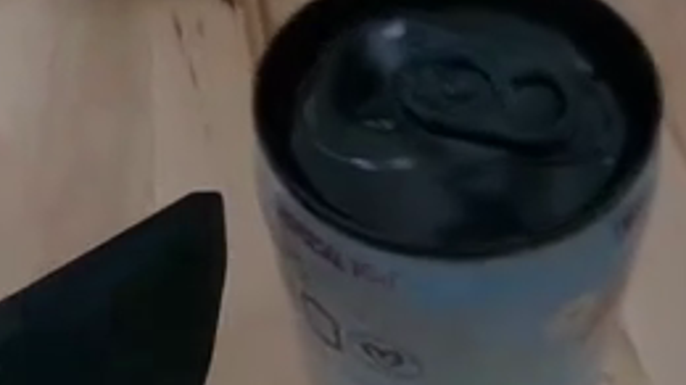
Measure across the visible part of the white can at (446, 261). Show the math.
Physical span ≈ 4.7 cm
Opposite edges: (280, 261), (631, 261)
Apparent span = 631 − 280 = 351 px
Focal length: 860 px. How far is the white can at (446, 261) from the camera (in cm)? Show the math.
Distance from the camera = focal length × physical span / apparent span = 860 × 4.7 / 351 = 11.5 cm
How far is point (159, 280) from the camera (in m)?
0.080
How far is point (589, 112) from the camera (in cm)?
11.2
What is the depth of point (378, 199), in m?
0.104
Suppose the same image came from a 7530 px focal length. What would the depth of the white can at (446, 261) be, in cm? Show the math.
Distance from the camera = focal length × physical span / apparent span = 7530 × 4.7 / 351 = 100.8 cm
